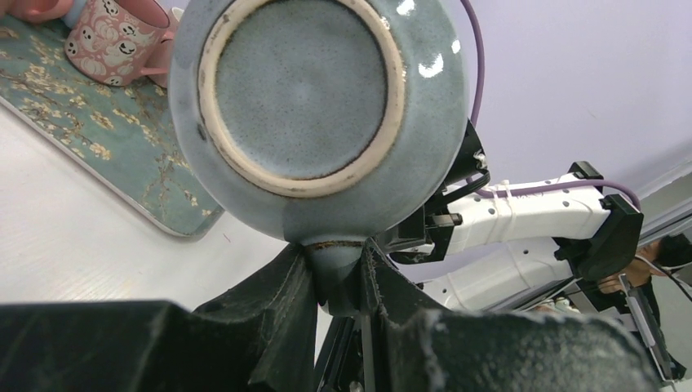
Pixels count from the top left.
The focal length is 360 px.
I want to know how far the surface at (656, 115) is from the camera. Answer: 70.9 centimeters
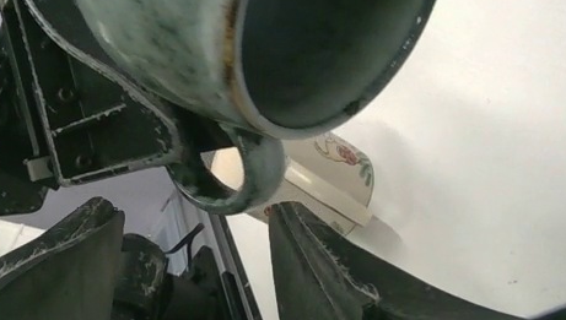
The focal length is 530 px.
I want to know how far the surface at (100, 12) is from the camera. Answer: 12.5 centimeters
